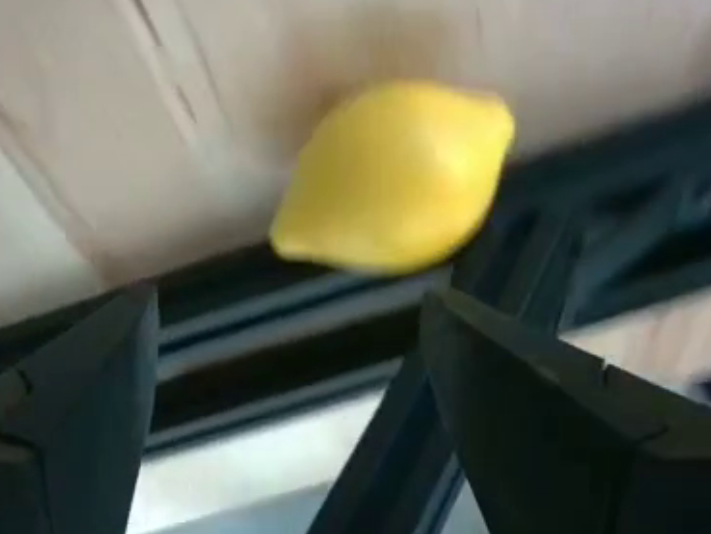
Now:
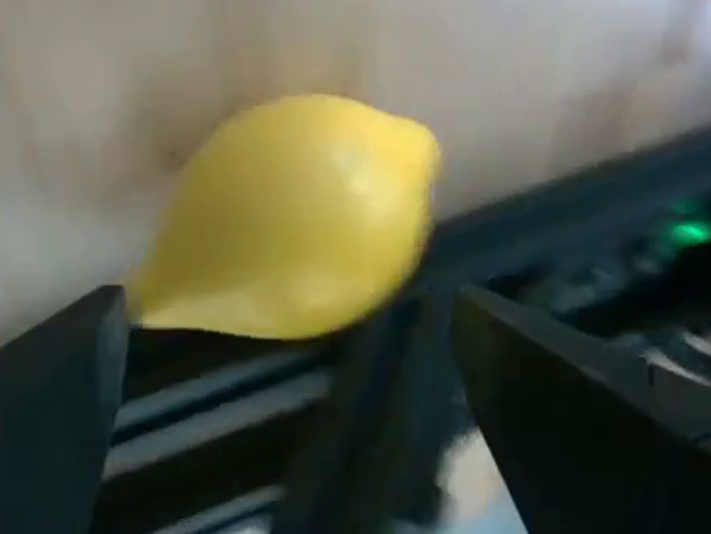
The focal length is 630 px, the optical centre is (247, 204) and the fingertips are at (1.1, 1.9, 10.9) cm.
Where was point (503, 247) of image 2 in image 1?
[624, 168]
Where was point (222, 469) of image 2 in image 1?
[360, 342]
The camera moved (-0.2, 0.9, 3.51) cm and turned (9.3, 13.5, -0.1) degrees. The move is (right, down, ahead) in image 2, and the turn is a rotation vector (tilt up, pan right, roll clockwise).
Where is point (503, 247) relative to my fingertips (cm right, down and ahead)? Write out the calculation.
Match in image 1: (624, 168)
Lens distortion: small
Corrected for the turn = (624, 168) rotated by (-9.3, -13.5, 0.1) degrees = (445, 270)
Shift in x = 445 - 503 = -58 px
Pixels from centre = 445 - 247 = 198 px
Depth = (focal length × move right - pixels from centre × move ahead) / shift = (630 × (-0.2) - 198 × 3.51) / (-58) = (-126 - 694.98) / (-58) = -820.98 / (-58) = 14.2 cm
Right of the camera = (x - centre x) × depth / focal length = (503 - 247) × 14.2 / 630 = 5.8 cm
Down from the camera = (y - centre y) × depth / focal length = (247 - 204) × 14.2 / 630 = 1.0 cm
From the fingertips = (right, down, depth) - fingertips = (5.8, 1.0, 14.2) - (1.1, 1.9, 10.9) = (4.7, -0.9, 3.3) cm
Between the fingers? no
